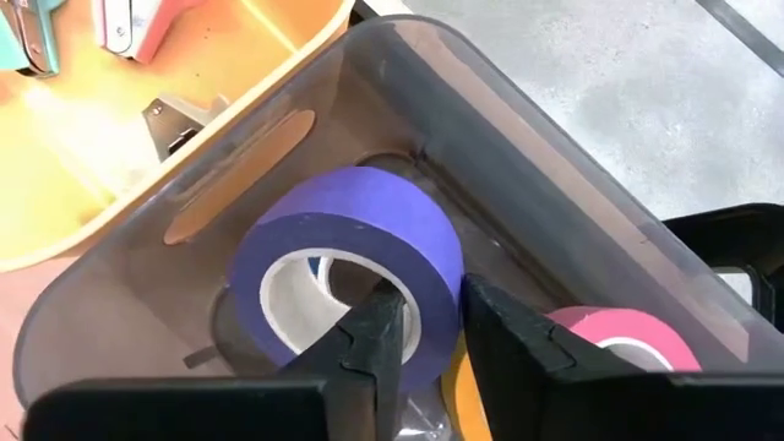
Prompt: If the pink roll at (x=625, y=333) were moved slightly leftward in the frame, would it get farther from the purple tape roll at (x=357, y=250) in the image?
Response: No

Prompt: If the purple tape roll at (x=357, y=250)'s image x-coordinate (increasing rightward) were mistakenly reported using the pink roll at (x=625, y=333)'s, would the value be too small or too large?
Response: Too large

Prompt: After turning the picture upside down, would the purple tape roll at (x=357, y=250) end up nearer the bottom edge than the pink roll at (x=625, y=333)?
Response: Yes

